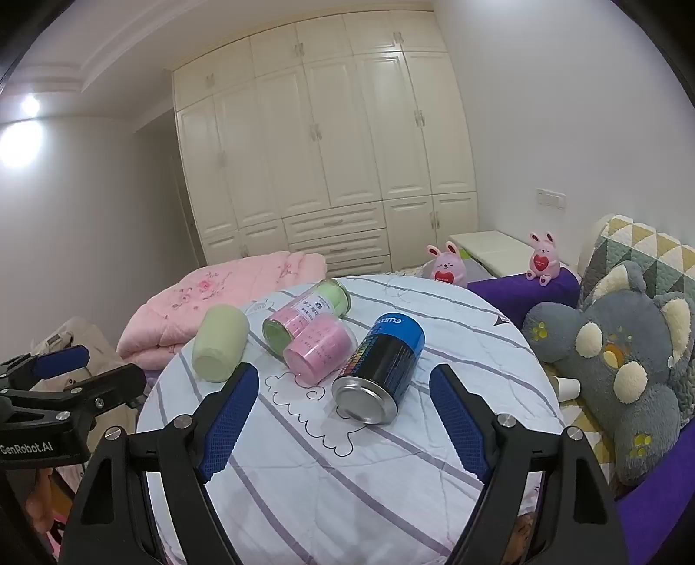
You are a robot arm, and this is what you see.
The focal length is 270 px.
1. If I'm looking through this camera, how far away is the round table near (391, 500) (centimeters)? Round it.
16cm
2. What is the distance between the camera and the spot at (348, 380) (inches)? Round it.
9in
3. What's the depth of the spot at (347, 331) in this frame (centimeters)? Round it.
32cm
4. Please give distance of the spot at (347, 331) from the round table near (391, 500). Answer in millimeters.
196mm
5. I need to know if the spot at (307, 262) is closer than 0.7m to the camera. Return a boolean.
False
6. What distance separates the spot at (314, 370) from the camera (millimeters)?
288mm
